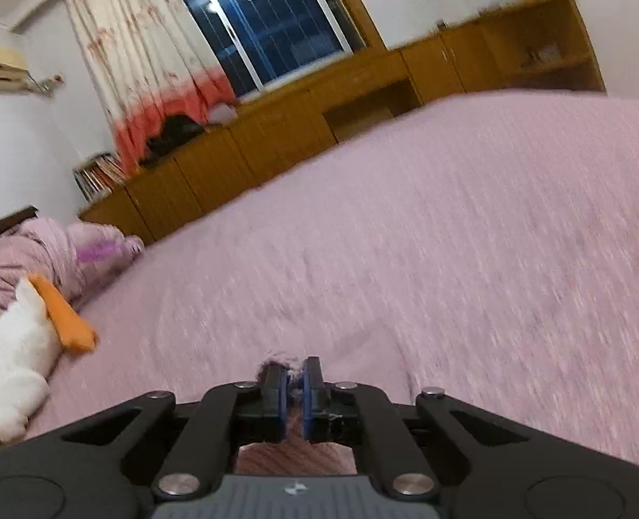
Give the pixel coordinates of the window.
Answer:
(261,15)

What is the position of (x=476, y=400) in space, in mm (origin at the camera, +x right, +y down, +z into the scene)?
(107, 94, 241)

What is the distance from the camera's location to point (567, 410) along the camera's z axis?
0.19 metres

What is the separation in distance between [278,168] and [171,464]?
2.40 meters

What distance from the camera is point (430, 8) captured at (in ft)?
8.32

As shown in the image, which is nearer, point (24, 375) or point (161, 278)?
point (24, 375)

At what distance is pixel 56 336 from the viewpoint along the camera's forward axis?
79.9cm

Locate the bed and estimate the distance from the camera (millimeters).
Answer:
(483, 238), 425 millimeters

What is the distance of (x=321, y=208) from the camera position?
835 millimetres

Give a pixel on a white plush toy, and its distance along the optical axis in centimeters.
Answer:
[1, 371], 57.0 centimeters

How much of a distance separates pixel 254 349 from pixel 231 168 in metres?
2.08

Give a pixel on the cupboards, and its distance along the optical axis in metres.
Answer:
(277, 133), 2.319 metres

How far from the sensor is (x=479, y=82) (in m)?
2.15

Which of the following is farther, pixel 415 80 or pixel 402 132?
pixel 415 80

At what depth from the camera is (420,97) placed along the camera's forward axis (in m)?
2.31

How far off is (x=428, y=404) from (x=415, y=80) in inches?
100.51

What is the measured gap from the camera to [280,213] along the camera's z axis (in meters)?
0.98

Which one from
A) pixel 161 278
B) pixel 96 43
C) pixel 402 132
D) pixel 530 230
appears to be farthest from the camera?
pixel 96 43

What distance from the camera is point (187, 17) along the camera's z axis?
2.38 meters

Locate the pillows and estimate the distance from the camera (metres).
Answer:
[50, 249], 1.081 metres

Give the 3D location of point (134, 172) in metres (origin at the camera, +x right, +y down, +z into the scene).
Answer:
(-1.183, -0.566, 2.314)

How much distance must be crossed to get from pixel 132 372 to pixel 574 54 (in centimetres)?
246.8
